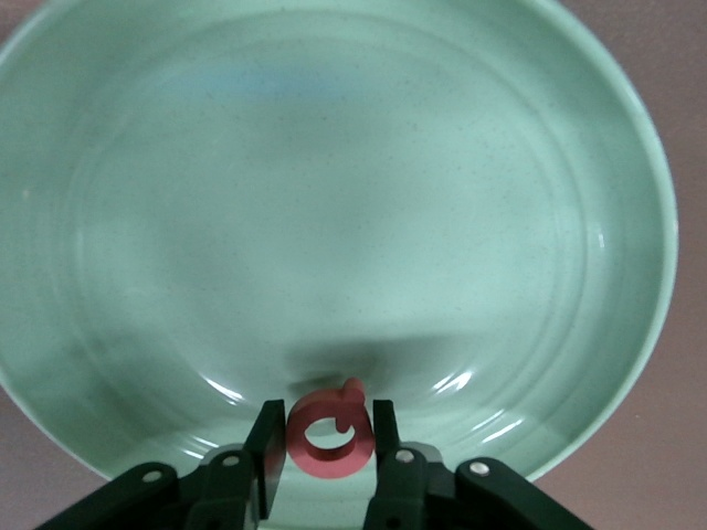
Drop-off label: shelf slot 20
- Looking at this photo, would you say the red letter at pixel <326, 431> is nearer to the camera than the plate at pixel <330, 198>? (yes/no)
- no
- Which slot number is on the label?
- The label says slot 20.
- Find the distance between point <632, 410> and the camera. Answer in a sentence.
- That's 174 mm.
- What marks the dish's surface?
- It has faint circular ridges and tiny specks on a glossy finish.
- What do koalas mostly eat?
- Eucalyptus leaves
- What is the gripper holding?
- It is holding a small red ring-shaped piece that looks like a letter or symbol.
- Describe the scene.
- A black two-fingered gripper holds a small red, rounded piece over a large, shiny pale green dish. The dish fills most of the view and rests on a plain brownish surface.
